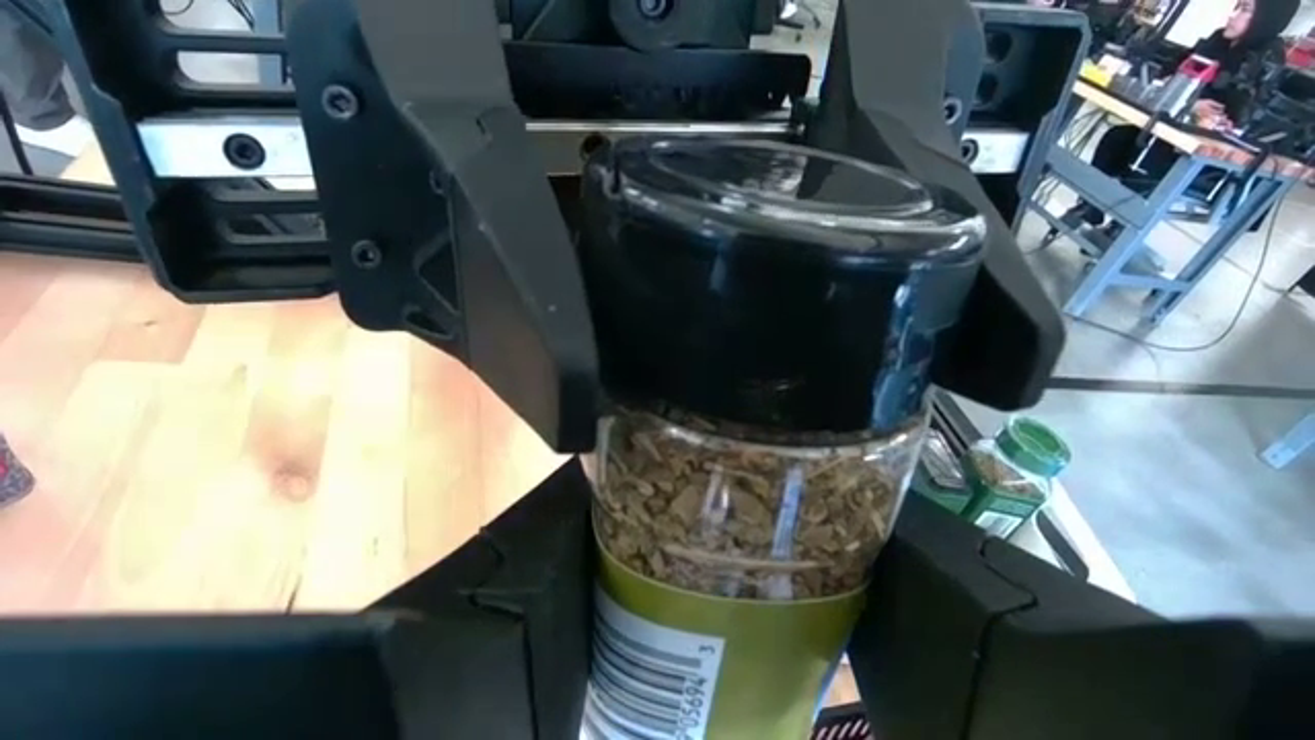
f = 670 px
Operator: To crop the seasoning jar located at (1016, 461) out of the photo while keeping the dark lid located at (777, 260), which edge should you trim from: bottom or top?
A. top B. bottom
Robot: B
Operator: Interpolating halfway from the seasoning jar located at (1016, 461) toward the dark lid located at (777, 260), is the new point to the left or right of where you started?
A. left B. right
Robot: A
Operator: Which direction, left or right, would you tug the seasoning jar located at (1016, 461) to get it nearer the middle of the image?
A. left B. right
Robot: A
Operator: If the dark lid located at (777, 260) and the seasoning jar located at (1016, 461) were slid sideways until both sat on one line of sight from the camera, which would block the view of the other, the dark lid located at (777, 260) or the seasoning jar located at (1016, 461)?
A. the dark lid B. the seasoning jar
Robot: A
